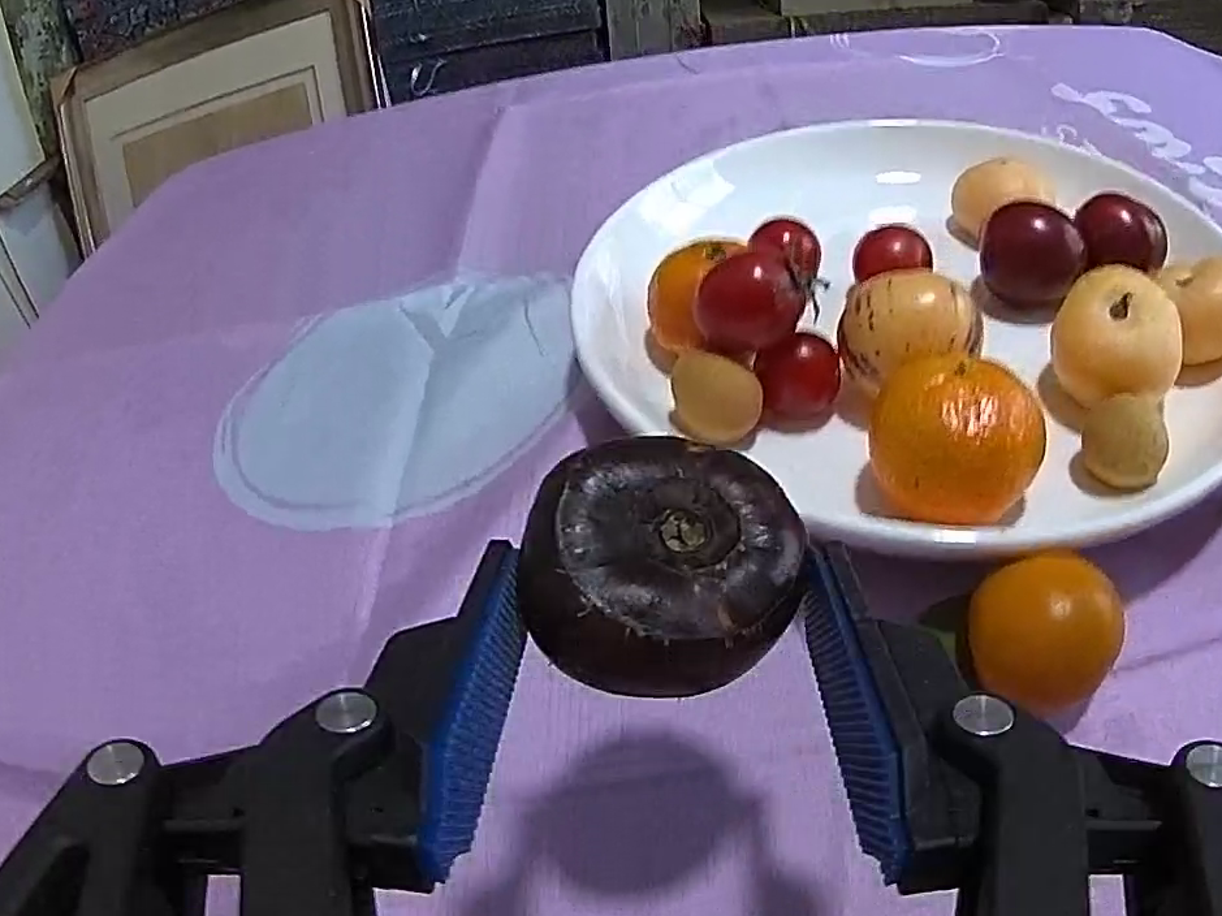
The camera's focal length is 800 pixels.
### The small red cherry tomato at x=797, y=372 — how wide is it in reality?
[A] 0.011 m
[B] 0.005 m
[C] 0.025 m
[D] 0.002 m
C

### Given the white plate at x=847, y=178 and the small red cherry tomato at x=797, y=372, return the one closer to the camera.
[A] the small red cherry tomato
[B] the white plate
A

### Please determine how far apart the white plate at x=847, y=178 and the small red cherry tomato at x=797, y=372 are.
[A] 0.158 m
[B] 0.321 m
A

